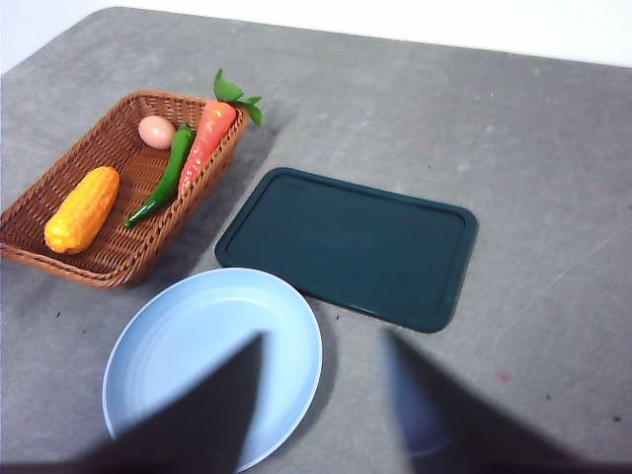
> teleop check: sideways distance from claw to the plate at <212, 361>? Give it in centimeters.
left: 10.8cm
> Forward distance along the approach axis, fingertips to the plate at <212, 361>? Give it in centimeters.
about 25.4cm
